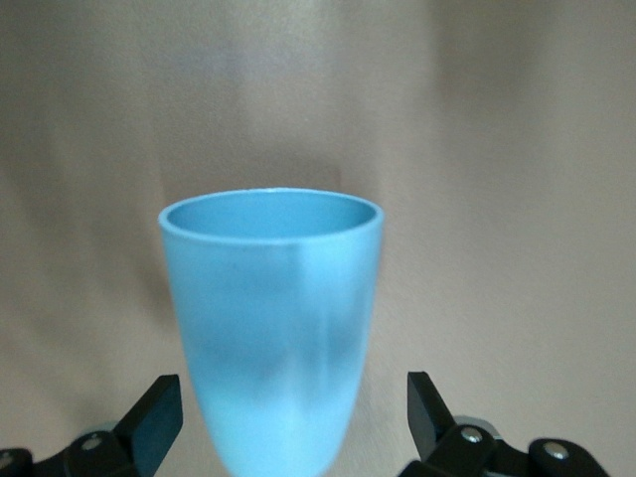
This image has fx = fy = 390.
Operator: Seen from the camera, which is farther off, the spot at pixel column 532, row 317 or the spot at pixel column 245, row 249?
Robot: spot at pixel column 532, row 317
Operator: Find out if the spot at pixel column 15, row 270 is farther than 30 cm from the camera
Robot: no
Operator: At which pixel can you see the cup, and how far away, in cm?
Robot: column 273, row 318, 12.0 cm
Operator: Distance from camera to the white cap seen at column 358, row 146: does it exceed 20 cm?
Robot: no white cap in this image
